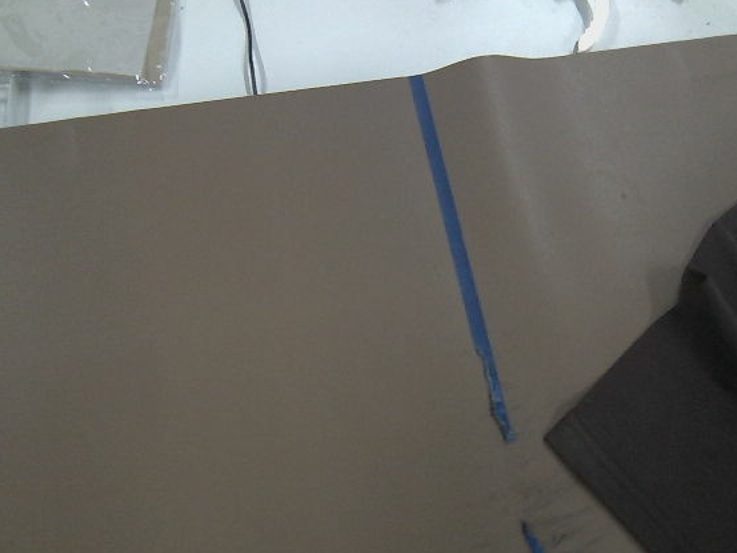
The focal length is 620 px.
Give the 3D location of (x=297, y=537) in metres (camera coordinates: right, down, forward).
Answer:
(-0.039, 0.144, 0.337)

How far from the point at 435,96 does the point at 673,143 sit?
0.172m

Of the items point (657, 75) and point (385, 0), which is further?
point (385, 0)

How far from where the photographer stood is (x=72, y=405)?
356 mm

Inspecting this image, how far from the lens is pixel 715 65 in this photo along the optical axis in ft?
1.510

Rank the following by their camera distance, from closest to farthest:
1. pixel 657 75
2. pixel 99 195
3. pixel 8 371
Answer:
1. pixel 8 371
2. pixel 99 195
3. pixel 657 75

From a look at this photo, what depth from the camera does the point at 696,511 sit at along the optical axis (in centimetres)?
35.1

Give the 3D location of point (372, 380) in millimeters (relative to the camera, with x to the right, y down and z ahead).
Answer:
(2, 62, 369)

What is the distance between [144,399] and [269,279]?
101 millimetres

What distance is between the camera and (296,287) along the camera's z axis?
38.6 centimetres

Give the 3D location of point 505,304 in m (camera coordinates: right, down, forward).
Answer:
(0.087, 0.018, 0.389)

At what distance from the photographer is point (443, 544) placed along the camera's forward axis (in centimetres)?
33.9

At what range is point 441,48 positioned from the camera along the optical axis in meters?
0.578

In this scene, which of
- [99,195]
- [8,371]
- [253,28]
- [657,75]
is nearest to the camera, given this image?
[8,371]

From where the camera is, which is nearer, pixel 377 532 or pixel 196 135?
pixel 377 532

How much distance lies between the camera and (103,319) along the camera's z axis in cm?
37.4

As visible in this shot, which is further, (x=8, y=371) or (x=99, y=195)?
(x=99, y=195)

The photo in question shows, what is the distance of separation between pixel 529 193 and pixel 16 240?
329 millimetres

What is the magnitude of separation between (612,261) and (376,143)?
0.175 m

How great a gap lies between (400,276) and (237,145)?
14.0cm

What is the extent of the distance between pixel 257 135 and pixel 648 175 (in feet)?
0.880

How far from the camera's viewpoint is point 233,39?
1.871 ft

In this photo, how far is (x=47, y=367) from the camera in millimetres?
363
